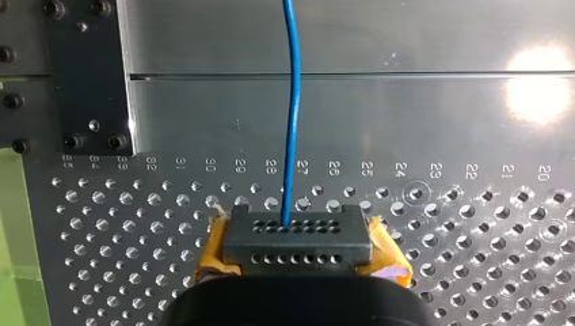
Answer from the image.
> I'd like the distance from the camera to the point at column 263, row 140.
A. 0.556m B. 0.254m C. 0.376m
B
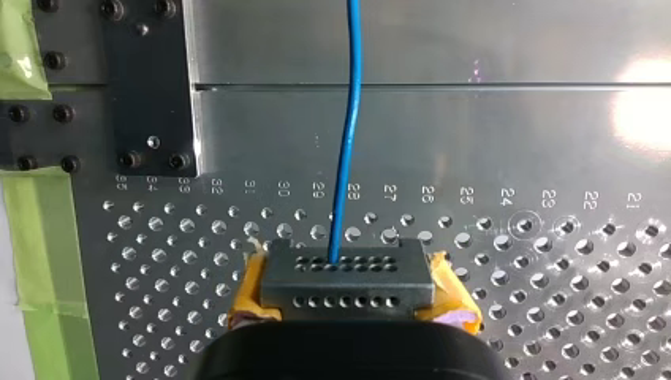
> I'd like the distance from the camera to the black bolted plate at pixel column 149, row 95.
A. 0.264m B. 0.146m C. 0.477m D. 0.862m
A
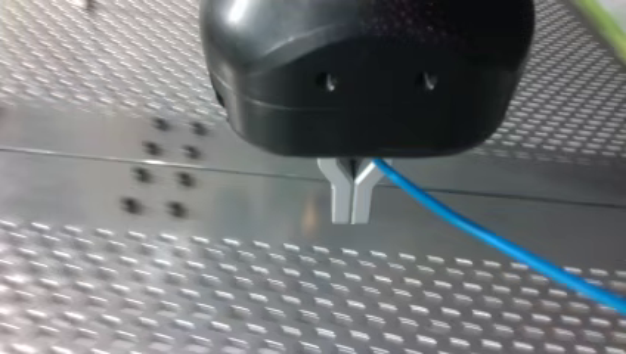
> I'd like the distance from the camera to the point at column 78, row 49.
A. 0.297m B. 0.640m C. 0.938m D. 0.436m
D
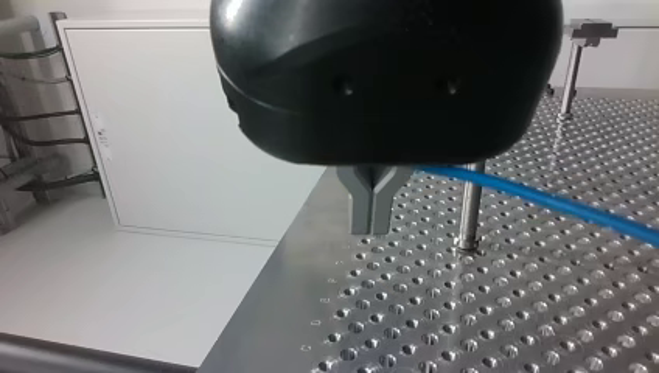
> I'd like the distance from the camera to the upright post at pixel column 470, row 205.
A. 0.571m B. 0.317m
B
